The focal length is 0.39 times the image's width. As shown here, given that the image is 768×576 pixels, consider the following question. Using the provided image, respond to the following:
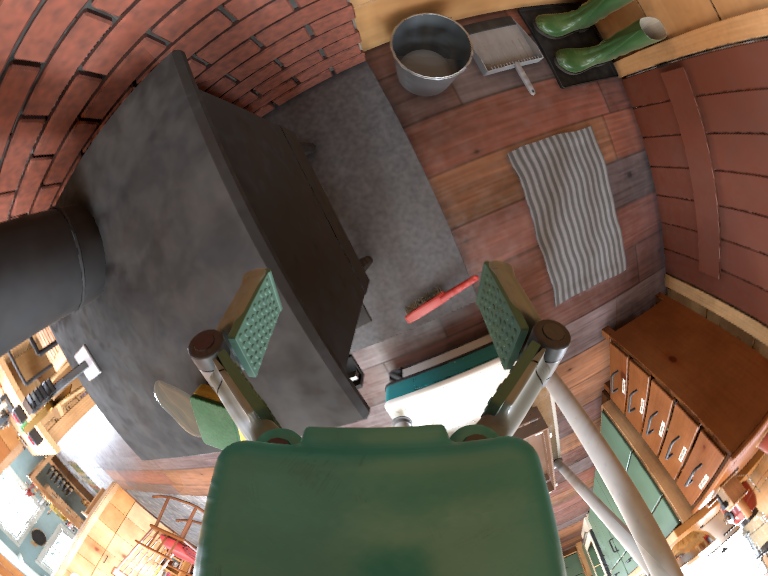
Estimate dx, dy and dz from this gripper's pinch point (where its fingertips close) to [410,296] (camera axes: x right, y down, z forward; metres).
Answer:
(0.096, 0.031, 0.896)

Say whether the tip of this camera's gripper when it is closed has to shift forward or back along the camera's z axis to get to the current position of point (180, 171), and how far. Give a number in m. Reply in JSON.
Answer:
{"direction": "forward", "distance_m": 0.106}

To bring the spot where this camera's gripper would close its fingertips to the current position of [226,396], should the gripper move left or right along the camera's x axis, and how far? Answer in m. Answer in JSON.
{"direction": "left", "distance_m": 0.048}

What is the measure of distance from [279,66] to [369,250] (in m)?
0.64

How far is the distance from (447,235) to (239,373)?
3.066ft

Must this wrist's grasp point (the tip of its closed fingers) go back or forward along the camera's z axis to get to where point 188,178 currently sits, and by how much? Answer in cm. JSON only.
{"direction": "forward", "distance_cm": 10.9}

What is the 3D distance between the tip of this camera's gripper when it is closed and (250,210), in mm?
199

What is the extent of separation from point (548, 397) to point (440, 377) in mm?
431

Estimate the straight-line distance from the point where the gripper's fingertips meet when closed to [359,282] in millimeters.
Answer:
562

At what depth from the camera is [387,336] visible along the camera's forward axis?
1.09m

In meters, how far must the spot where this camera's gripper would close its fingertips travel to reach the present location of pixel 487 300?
0.05

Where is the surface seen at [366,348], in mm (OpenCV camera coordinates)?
(-68, 236, 1140)

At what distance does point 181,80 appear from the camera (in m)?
0.21

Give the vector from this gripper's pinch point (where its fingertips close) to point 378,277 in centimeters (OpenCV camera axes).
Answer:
(-1.6, -3.4, 87.7)

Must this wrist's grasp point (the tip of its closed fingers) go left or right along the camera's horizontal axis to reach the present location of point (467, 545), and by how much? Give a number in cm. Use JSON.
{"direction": "right", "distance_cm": 1.7}

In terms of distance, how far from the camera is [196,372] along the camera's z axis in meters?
0.32

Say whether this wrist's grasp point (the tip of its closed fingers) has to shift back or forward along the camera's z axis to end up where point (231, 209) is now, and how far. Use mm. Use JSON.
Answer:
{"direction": "forward", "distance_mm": 120}

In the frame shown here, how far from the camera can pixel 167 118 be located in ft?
0.73

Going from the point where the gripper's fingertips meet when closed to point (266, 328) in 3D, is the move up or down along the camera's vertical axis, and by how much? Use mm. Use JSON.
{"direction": "down", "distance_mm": 19}

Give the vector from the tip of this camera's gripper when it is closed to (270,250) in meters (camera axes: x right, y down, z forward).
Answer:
(-0.110, -0.036, 0.142)
